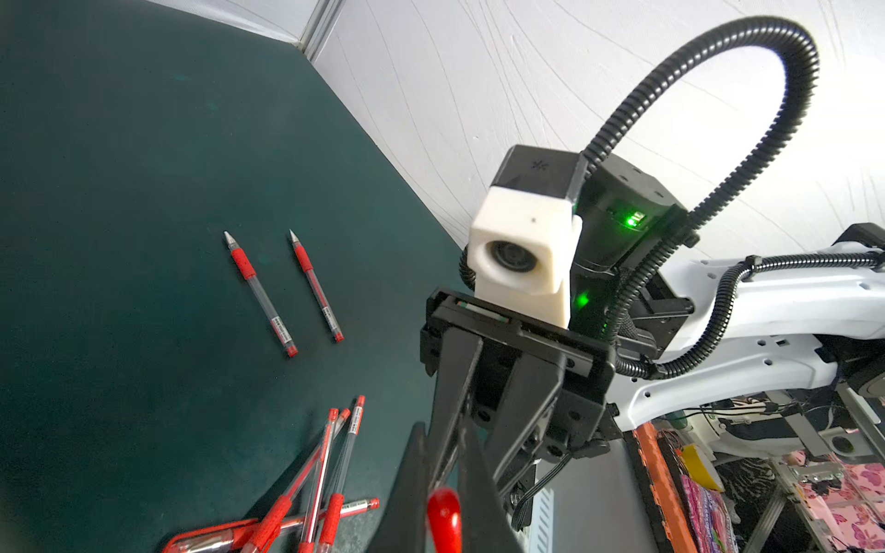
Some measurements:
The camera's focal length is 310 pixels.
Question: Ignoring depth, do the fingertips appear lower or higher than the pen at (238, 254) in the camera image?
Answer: lower

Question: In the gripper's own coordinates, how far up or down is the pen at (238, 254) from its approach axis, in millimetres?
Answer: 38 millimetres down

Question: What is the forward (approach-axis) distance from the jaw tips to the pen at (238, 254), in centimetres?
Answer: 21.3 centimetres

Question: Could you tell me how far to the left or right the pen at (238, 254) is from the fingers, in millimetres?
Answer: 195 millimetres left

